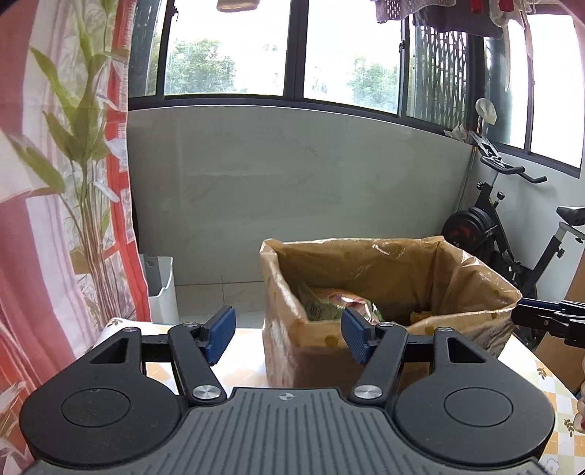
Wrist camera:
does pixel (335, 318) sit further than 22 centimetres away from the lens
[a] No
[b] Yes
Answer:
[b] Yes
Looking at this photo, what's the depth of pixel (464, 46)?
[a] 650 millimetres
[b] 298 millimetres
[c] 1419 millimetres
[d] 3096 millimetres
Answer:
[c] 1419 millimetres
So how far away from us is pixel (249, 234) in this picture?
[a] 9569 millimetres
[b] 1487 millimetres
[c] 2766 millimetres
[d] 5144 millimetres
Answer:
[b] 1487 millimetres
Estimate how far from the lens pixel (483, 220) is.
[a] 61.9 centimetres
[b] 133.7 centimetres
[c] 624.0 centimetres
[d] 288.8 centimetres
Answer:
[b] 133.7 centimetres
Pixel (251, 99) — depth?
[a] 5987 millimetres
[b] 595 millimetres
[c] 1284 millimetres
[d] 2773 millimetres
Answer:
[c] 1284 millimetres
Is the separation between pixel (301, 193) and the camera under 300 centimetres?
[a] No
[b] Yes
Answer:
[b] Yes
